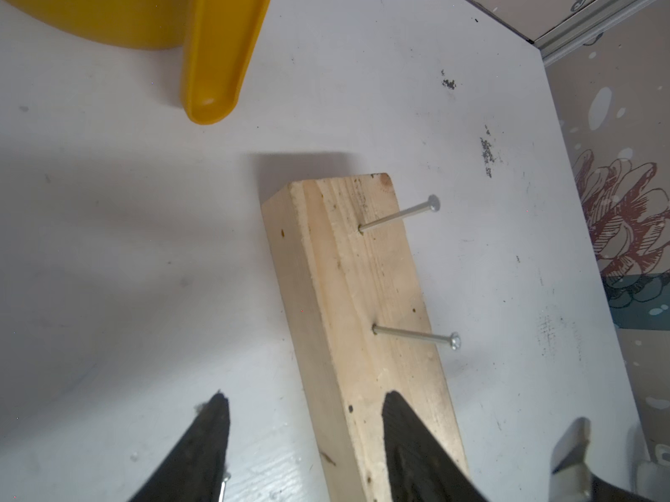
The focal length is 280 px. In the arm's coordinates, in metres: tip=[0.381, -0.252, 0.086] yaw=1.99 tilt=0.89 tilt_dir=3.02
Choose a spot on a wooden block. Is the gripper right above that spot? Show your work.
Wooden block: pixel (346, 274)
Going straight down, the gripper lands at: (235, 375)
Error right in the image ≈ 0.045 m
Error up in the image ≈ 0.049 m
Image right, in the arm's axes = (cos(yaw), sin(yaw)) = (cos(1.99), sin(1.99)) = (-0.407, 0.913)
Image up, in the arm's axes = (-sin(yaw), cos(yaw)) = (-0.913, -0.407)
Move = error right × image right + error up × image up = 0.045 × (-0.407, 0.913) + 0.049 × (-0.913, -0.407) = (-0.063, 0.021) m
Goal = tip + move = (0.381, -0.252) + (-0.063, 0.021) = (0.318, -0.231) m
Distance to move = √((-0.063)² + 0.021²) = 0.066 m
Lined up (within 0.02 m)? 0.066 ≥ 0.02, so no
